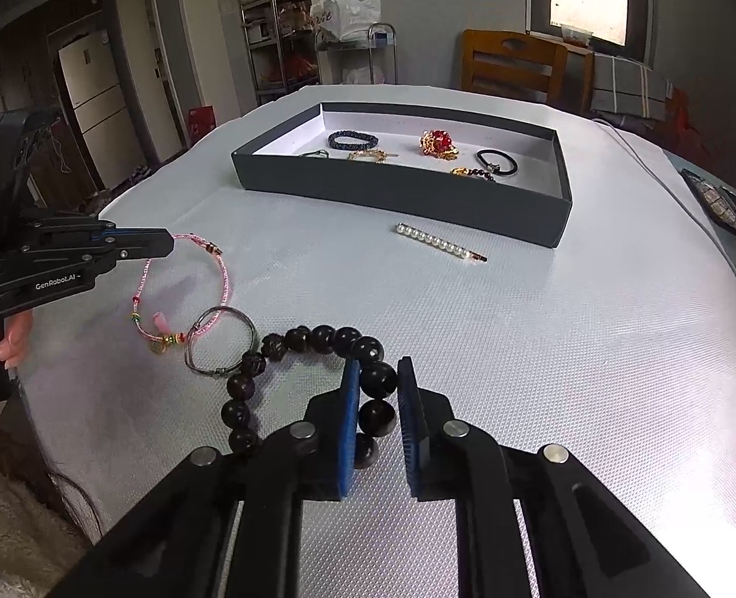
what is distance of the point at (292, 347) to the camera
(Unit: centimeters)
Approximately 15.9cm.
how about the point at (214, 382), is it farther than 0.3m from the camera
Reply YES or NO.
NO.
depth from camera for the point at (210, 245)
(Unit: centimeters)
About 21.8cm.
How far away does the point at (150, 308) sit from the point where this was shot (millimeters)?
I'd estimate 197mm.
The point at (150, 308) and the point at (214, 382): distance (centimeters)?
I get 9.4cm.
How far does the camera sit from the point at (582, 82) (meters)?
It's 0.753m away.
